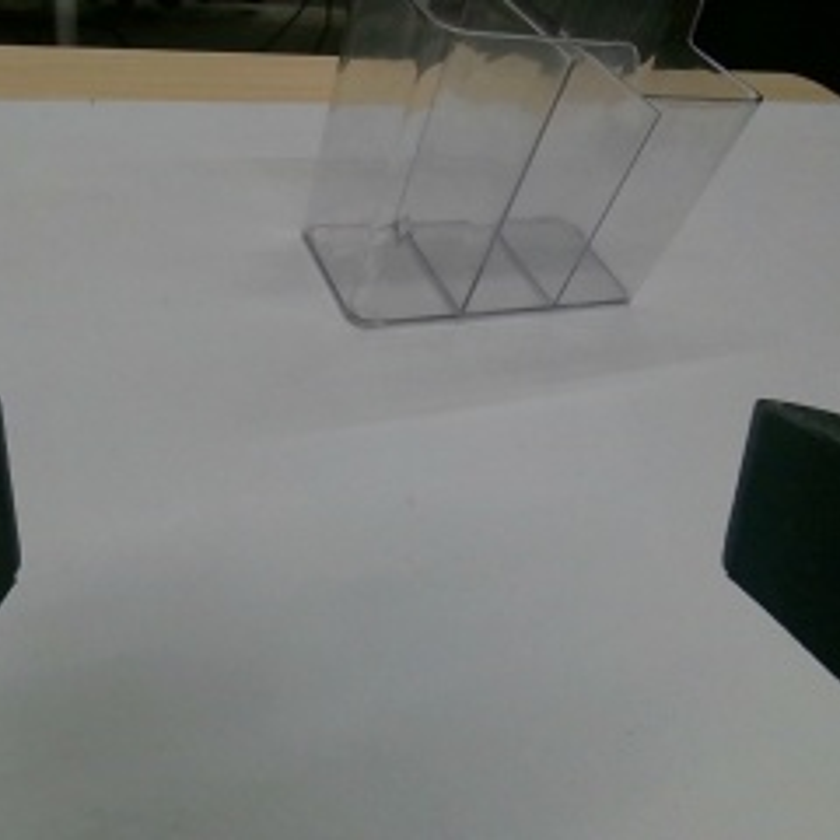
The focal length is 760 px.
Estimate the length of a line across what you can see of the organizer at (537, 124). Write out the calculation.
Actual span ≈ 14.2 cm
Edges: (320, 162), (719, 162)
Span in the image = 719 - 320 = 399 px
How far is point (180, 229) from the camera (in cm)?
28.1
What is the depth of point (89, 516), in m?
0.19
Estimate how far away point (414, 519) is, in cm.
21.3
